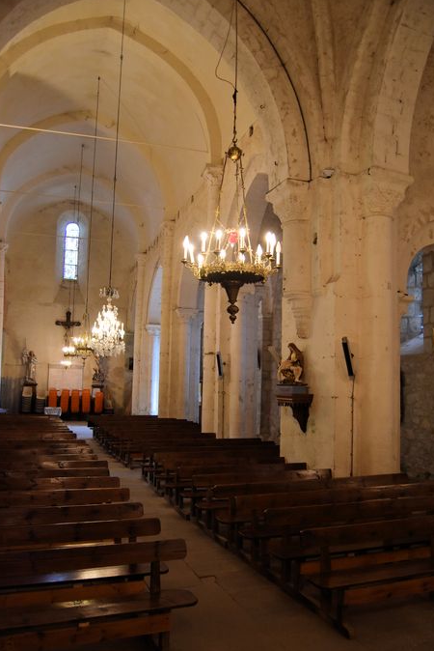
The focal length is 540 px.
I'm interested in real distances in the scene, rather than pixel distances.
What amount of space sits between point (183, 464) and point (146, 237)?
16347mm

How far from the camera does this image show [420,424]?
35.5ft

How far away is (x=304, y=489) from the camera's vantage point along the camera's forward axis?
5784 mm

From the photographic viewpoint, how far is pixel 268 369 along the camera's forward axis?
662 inches

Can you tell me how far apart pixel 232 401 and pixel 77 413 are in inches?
590

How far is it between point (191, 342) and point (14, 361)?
11.9m

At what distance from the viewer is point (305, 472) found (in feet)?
22.7

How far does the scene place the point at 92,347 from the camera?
19415mm

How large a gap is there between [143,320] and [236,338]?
1054 cm

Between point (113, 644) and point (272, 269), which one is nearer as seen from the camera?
point (113, 644)

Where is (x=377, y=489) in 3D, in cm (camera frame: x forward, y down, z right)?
(546, 165, 162)

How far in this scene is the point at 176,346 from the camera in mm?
17356

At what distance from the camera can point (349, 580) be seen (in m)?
3.69

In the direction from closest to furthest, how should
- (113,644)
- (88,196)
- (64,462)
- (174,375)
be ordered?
(113,644) → (64,462) → (174,375) → (88,196)

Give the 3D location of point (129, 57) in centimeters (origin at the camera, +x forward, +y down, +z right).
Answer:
(1384, -684, -223)

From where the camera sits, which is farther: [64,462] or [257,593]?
[64,462]

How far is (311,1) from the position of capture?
26.5ft

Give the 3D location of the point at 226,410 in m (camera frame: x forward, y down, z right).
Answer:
(12.43, 1.94, 0.21)

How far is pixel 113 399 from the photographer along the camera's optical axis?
2634 centimetres

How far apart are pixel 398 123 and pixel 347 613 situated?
6.66 meters

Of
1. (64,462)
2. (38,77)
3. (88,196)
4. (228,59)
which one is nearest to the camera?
(64,462)

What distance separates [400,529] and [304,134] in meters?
6.25

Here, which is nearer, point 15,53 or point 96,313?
point 15,53
